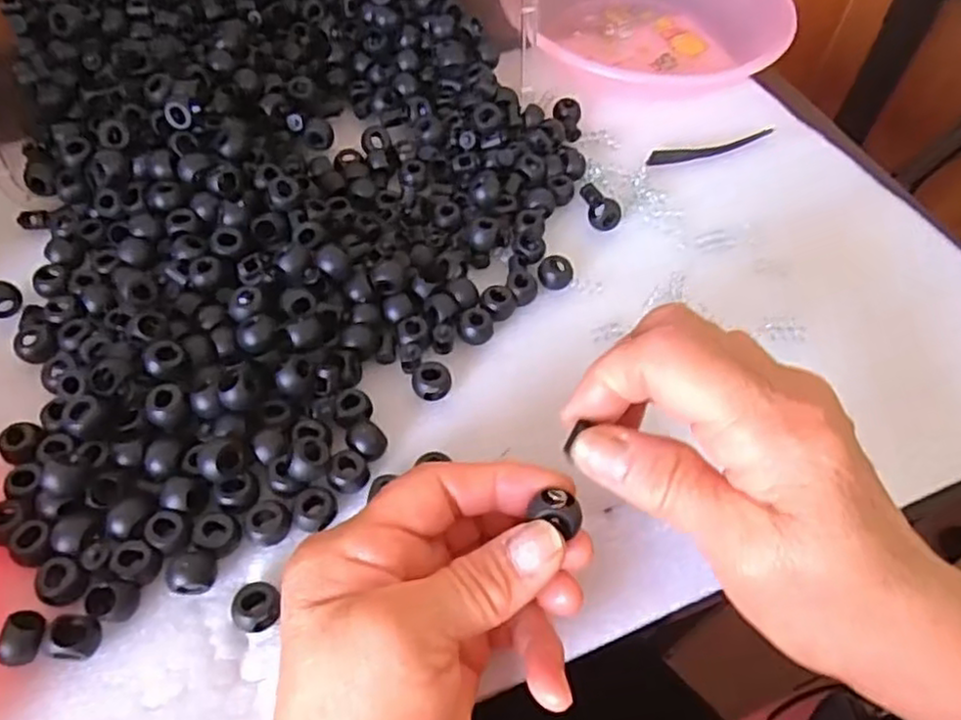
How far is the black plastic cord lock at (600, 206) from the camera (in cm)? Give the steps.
Edges: (591, 182), (608, 231)
True size ~ 2.9 cm
Size in pixels = sqrt((608 - 591)**2 + (231 - 182)**2) = 52 px
Focal length ~ 700 px
Depth = focal length * true size / size in pixels = 700 * 2.9 / 52 = 39.0 cm
